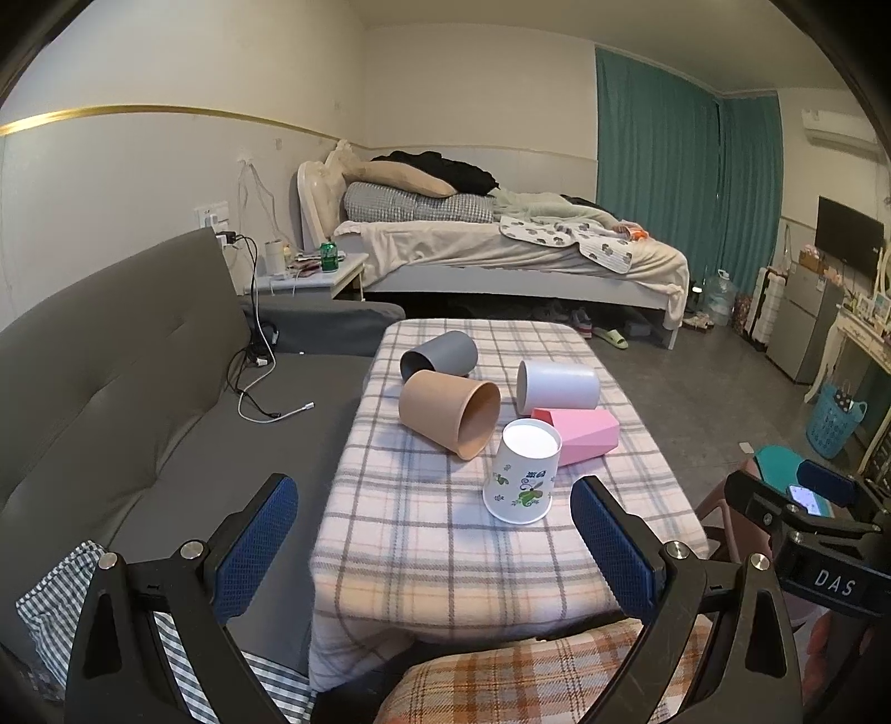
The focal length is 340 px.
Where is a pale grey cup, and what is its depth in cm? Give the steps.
Pixel: (450, 353)
Edge pixels: (401, 358), (477, 351)
Size in the image = √((477 - 401)² + (358 - 351)²) = 76 px
True size ≈ 11.3 cm
Depth = focal length × true size / size in the image = 340 × 11.3 / 76 = 50.6 cm
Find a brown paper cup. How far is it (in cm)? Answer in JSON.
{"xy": [453, 411], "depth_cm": 33.5}
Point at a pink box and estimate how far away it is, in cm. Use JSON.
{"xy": [589, 433], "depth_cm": 33.2}
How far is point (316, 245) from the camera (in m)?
1.564
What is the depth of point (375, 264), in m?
1.617
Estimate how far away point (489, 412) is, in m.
0.401
